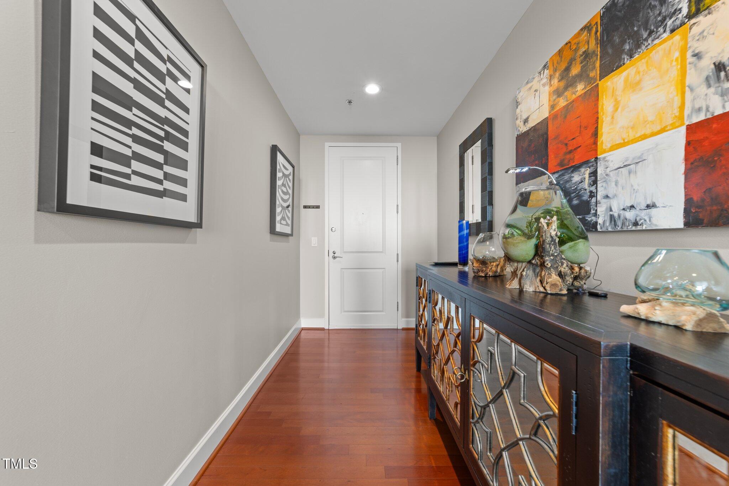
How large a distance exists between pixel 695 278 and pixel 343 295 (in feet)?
11.1

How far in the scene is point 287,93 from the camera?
8.95 feet

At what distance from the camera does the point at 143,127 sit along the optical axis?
1.02 m

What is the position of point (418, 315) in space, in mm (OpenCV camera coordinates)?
(408, 554, 2297)

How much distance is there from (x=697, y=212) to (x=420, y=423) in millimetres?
1622

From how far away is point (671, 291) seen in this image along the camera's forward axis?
2.13ft

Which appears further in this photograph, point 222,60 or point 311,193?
point 311,193

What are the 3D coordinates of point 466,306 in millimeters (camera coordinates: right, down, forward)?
(392, 245, 1154)

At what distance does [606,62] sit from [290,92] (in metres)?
2.34

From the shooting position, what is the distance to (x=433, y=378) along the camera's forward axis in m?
1.71

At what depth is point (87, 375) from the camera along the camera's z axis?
2.77 ft

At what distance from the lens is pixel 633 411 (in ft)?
1.66

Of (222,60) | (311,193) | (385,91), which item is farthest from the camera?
(311,193)

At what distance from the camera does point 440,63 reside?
226 cm

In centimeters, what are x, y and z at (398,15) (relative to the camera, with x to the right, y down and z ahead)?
(20, -134, 178)

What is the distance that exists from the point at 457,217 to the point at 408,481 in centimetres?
222

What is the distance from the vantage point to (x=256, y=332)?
220cm

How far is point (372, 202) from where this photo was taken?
12.5 ft

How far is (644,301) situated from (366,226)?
3186 mm

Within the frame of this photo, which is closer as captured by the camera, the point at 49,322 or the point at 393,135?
the point at 49,322

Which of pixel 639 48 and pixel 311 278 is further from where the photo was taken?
pixel 311 278

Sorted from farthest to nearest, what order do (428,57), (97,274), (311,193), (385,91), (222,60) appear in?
(311,193)
(385,91)
(428,57)
(222,60)
(97,274)

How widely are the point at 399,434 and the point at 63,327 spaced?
5.24ft
